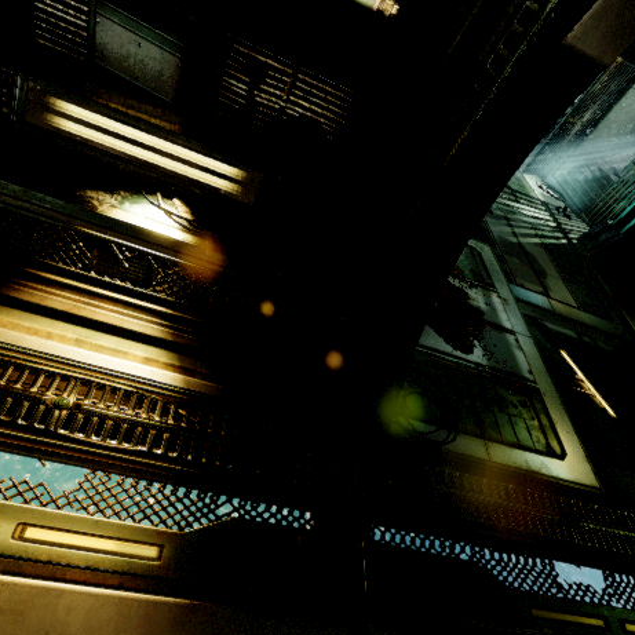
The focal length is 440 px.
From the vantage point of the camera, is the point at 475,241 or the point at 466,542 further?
the point at 475,241

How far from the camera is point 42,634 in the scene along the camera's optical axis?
5.59 feet

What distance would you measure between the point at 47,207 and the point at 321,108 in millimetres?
2625

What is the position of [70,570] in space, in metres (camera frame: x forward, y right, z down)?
(1.88, -1.11, 1.14)

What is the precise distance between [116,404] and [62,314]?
0.74 metres

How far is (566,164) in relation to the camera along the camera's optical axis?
13160 millimetres

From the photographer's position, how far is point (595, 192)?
40.3 ft

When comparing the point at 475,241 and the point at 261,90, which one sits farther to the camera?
the point at 475,241

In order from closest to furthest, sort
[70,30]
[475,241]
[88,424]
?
1. [88,424]
2. [70,30]
3. [475,241]

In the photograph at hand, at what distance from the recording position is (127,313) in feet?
9.59

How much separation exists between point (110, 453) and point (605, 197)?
1348 centimetres

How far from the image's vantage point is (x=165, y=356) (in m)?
2.85

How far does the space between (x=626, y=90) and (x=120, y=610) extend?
14.9 meters

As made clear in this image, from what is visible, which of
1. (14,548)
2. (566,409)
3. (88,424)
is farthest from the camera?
(566,409)

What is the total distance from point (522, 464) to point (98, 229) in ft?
11.9

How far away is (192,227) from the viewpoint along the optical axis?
3.09 meters

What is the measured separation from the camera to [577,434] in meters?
4.18

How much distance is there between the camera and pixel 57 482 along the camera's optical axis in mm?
3927

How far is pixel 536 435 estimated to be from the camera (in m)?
3.91

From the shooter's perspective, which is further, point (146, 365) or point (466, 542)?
point (466, 542)

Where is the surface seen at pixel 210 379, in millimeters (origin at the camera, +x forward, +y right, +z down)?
(2877, -719, 418)

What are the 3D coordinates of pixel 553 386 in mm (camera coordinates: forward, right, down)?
(4555, 2363, 710)

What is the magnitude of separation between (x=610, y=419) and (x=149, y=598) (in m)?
5.04
